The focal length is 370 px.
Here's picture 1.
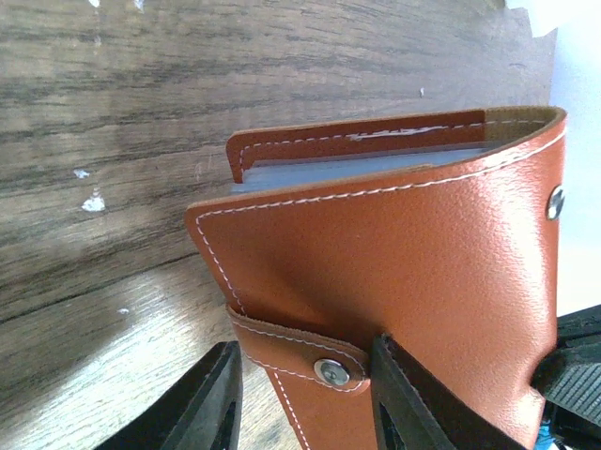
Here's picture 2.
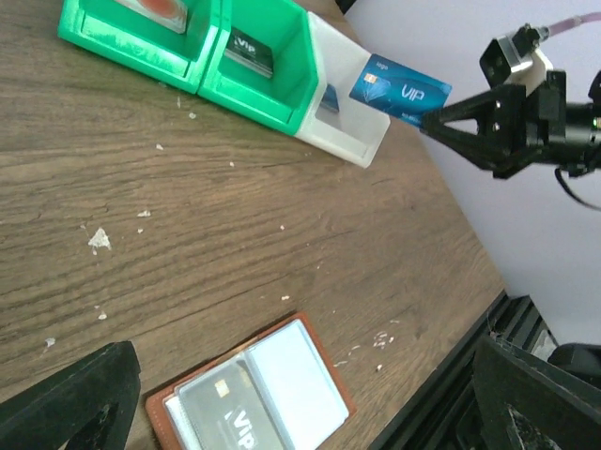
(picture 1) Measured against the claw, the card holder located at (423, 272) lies right.
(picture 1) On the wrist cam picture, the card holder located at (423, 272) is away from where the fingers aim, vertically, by 31 millimeters up.
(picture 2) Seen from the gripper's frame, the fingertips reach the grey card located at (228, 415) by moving 55 millimeters left, 162 millimeters down and 110 millimeters forward.
